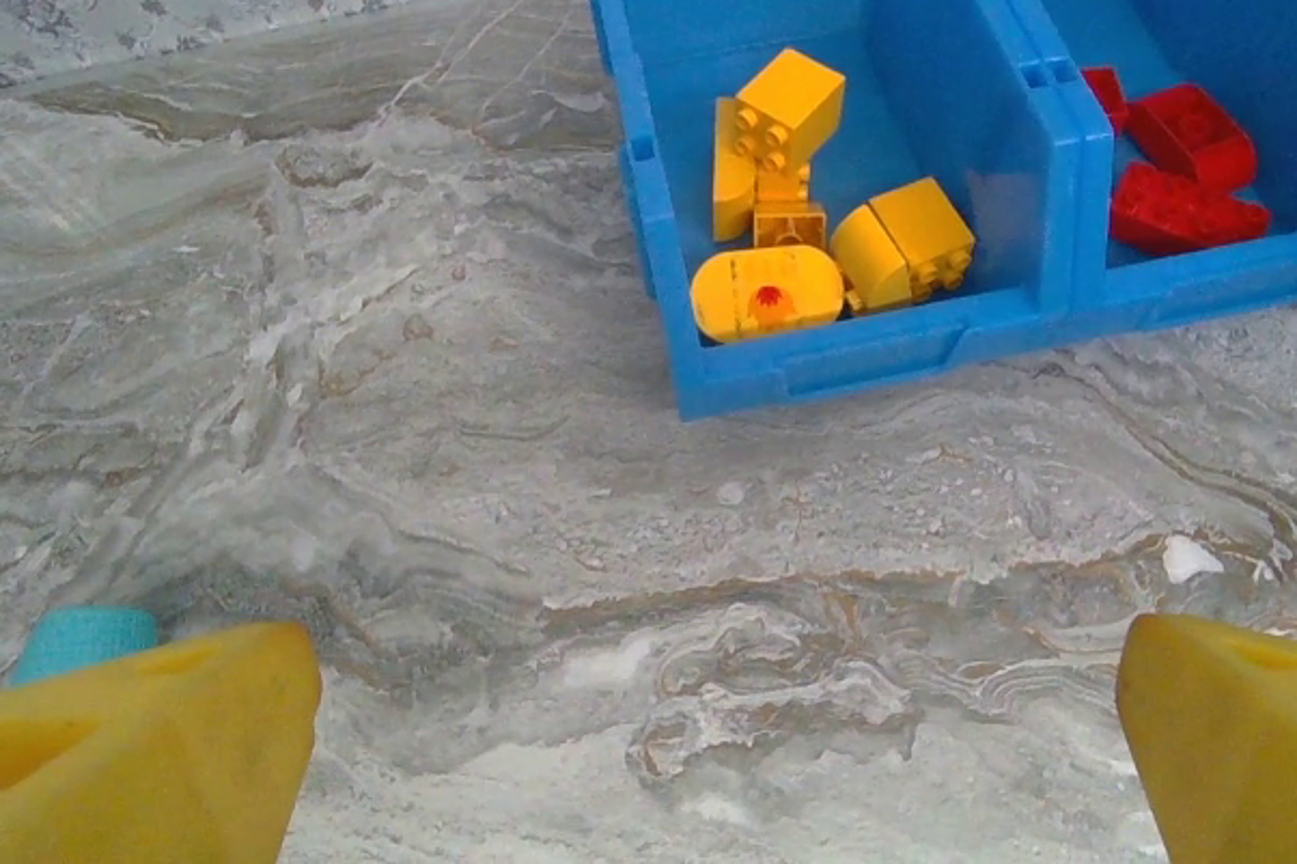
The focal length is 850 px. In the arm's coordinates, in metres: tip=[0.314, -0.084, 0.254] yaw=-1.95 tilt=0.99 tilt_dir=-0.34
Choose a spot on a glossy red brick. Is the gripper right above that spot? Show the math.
Glossy red brick: pixel (1186, 132)
Going straight down, the gripper lands at: (745, 796)
Gap right in the image ≈ 0.215 m
Gap up in the image ≈ 0.277 m
Image right, in the arm's axes = (cos(yaw), sin(yaw)) = (cos(-1.95), sin(-1.95)) = (-0.370, -0.929)
Image up, in the arm's axes = (-sin(yaw), cos(yaw)) = (0.929, -0.370)
Move = gap right × image right + gap up × image up = 0.215 × (-0.370, -0.929) + 0.277 × (0.929, -0.370) = (0.178, -0.302) m
New position = tip + move = (0.314, -0.084) + (0.178, -0.302) = (0.492, -0.386) m
Distance to move = √(0.178² + (-0.302)²) = 0.351 m
Lined up (within 0.02 m)? 0.351 ≥ 0.02, so no
